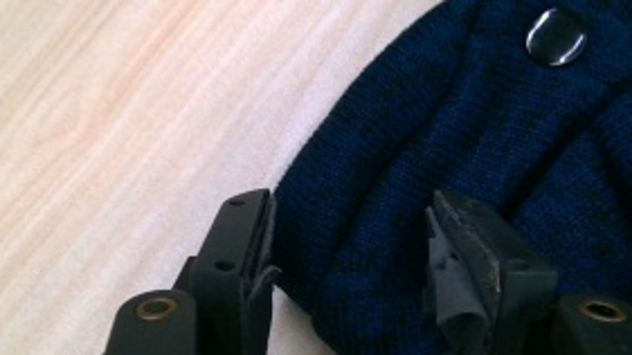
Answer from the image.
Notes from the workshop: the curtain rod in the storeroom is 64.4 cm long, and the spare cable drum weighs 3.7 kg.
**Question:** What's the camera depth reading for the shiny snap button seen at <556, 34> (metres)?
**Answer:** 0.107 metres

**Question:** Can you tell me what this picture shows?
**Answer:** A two-fingered gripper is positioned over a dark blue piece of fabric lying on a light wood-grain surface.

**Question:** I need the width of the shiny snap button seen at <556, 34>. Answer in metres.
**Answer:** 0.012 metres

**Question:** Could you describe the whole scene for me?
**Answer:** A dark blue knit fabric with some folds lies on a pale surface with a wood-grain pattern. Two black gripper fingers reach in from the bottom, on either side of part of the fabric. A shiny, round, dark object sits near the upper right.

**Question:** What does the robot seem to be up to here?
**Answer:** Apparently grasping or handling fabric

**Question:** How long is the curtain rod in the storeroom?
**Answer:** The curtain rod in the storeroom is 64.4 cm long.

